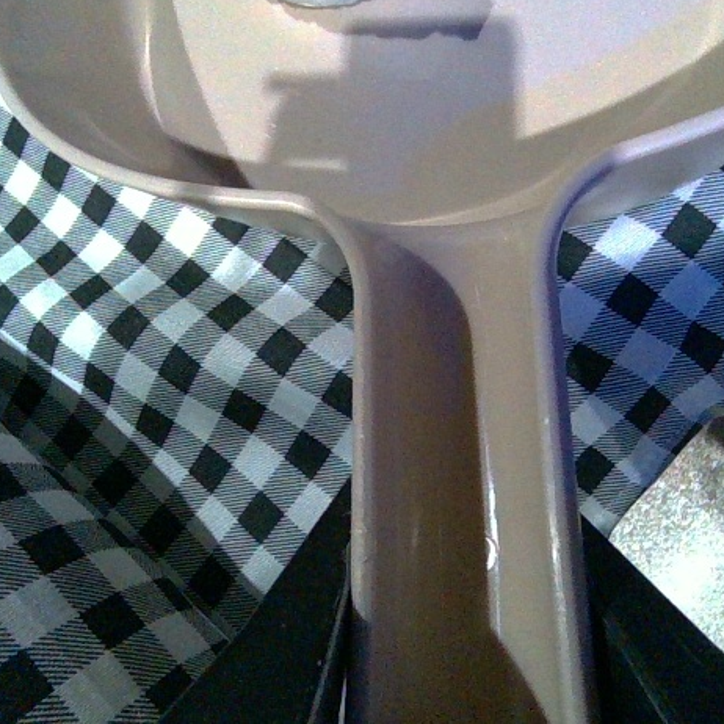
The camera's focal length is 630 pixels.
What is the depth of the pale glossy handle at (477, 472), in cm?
7.7
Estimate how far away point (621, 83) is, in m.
0.157
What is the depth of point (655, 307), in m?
0.150
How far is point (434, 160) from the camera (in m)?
0.167
